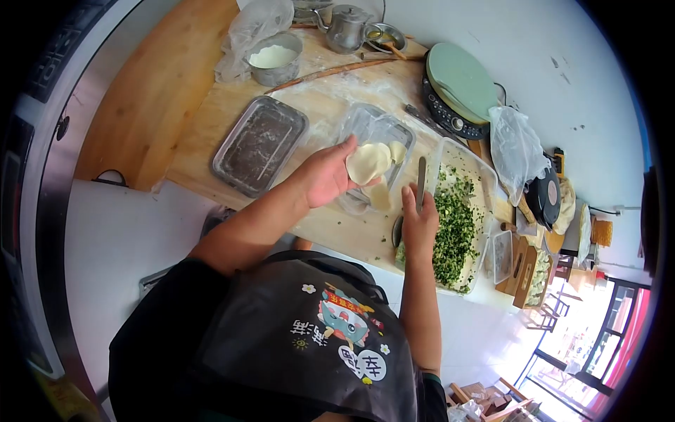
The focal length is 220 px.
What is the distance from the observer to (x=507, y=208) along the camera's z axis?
59.7 centimetres

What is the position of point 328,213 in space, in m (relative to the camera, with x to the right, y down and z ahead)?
(0.000, -0.019, 0.542)

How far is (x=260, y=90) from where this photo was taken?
1.680ft

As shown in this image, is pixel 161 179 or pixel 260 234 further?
pixel 161 179

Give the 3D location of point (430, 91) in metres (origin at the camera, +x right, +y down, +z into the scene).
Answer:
(0.295, -0.374, 0.491)

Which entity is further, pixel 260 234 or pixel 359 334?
pixel 260 234

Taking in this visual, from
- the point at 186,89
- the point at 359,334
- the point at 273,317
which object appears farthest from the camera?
the point at 186,89

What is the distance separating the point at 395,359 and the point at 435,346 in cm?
12.6

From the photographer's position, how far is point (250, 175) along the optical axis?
1.687 ft

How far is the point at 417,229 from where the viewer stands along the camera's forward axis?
1.114 feet

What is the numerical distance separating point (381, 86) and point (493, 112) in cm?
37.5

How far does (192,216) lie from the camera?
80.0 cm

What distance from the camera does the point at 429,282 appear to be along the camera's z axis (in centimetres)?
32.7

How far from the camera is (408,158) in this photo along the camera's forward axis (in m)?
0.544

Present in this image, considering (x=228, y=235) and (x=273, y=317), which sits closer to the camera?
(x=273, y=317)

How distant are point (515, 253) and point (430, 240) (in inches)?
19.83

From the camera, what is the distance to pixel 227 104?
495mm

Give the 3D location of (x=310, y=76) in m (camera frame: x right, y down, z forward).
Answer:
(-0.051, -0.409, 0.511)

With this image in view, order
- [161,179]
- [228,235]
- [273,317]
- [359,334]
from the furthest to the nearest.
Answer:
[161,179] > [228,235] > [359,334] > [273,317]

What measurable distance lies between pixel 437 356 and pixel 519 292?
0.469 metres

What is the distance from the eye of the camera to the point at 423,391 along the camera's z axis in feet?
0.673

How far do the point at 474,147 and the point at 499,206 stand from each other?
0.763 ft

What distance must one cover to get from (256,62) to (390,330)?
714 millimetres
